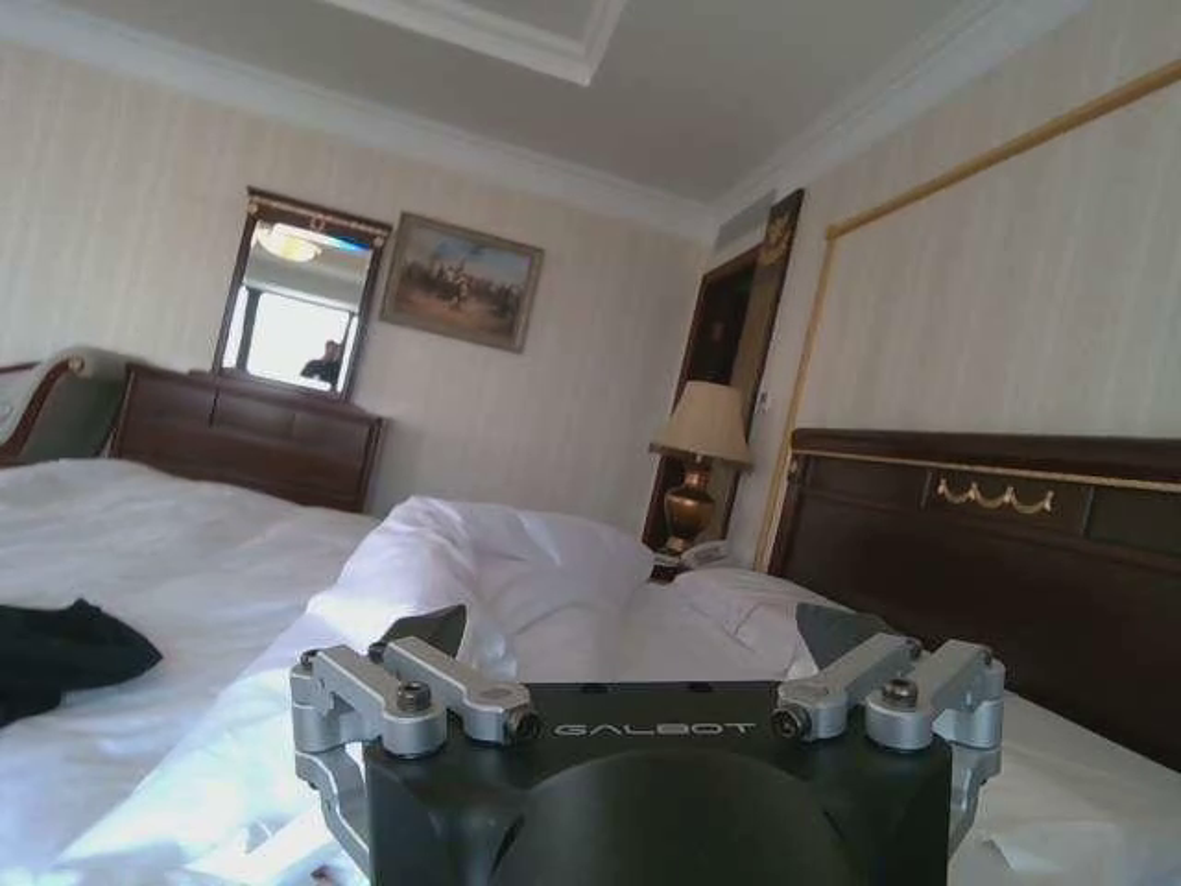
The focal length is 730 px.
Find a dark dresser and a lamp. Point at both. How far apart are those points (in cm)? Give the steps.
Dark dresser: at (298, 447), depth ≈ 341.4 cm
Lamp: at (703, 434), depth ≈ 285.1 cm
Offset in the image plane ≈ 182.1 cm
Depth offset = 341.4 − 285.1 = 56.3 cm
Straight-line distance = √(offset in the image plane² + depth offset²) = √(182.1² + 56.3²) = 190.6 cm
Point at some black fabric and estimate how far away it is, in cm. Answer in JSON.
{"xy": [56, 650], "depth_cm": 67.6}
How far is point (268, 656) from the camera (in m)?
0.587
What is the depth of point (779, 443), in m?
2.792
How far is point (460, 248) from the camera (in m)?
3.953
